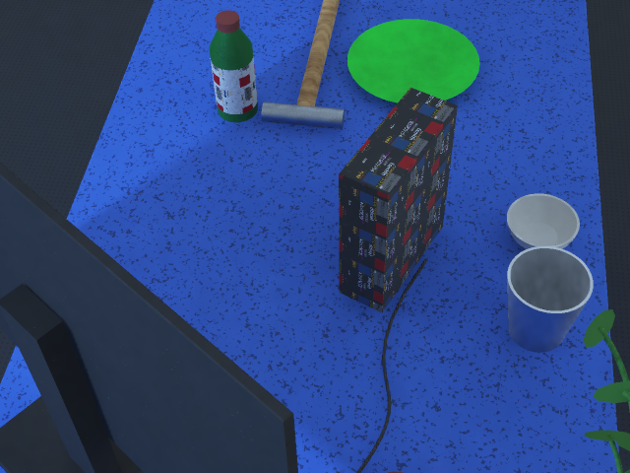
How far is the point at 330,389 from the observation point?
1033mm

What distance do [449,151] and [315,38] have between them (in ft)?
1.30

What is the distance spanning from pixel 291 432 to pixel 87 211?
73.8 centimetres

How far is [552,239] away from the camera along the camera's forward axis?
1.16 metres

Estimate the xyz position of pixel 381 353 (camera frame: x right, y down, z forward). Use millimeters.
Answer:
(74, 130, 1061)

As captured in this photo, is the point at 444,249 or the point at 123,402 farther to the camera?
the point at 444,249

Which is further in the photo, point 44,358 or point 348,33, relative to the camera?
point 348,33

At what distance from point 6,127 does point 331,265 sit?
154.5cm

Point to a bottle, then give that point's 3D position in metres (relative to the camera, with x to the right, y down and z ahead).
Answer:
(233, 69), at (-0.105, -0.216, 1.235)

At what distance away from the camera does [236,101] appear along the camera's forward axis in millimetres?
1276

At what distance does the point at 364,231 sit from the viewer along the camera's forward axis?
3.296ft

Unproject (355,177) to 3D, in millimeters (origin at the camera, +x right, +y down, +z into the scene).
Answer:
(41, -59, 957)

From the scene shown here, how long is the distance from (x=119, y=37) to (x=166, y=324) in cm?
221.0

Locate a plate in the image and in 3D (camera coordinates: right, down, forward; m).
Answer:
[412,59], at (0.141, -0.255, 1.377)

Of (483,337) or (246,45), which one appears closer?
(483,337)

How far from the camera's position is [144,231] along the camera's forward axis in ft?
3.89

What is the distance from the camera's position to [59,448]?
0.98m

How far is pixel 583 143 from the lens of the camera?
4.151ft

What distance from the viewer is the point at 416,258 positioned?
3.713 feet
